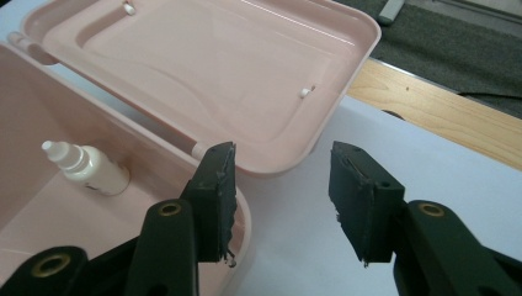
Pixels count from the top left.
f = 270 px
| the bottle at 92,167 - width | 0.030 m |
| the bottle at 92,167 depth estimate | 0.207 m |
